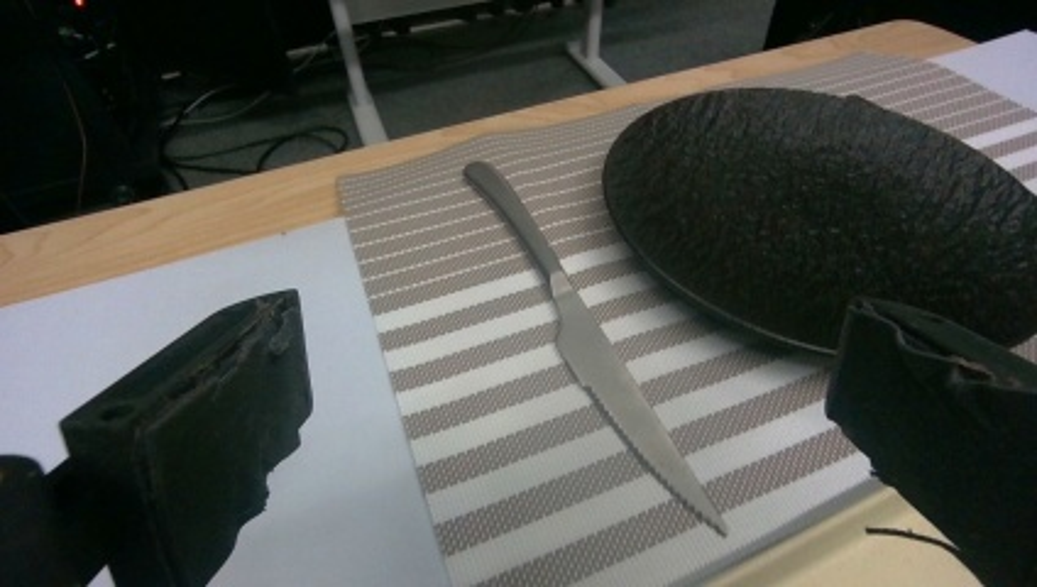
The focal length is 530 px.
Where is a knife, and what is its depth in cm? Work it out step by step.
Pixel: (595, 363)
Edges: (571, 365), (608, 342)
Size in the image = sqrt((608 - 571)**2 + (365 - 342)**2) = 44 px
Physical size ~ 1.9 cm
Depth = focal length * physical size / size in the image = 530 * 1.9 / 44 = 22.9 cm
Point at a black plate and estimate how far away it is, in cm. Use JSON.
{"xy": [798, 201], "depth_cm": 28.1}
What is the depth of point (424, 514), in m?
0.184
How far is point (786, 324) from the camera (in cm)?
21.4
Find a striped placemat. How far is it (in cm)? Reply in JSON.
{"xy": [549, 507], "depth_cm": 18.5}
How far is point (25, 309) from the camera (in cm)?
25.3
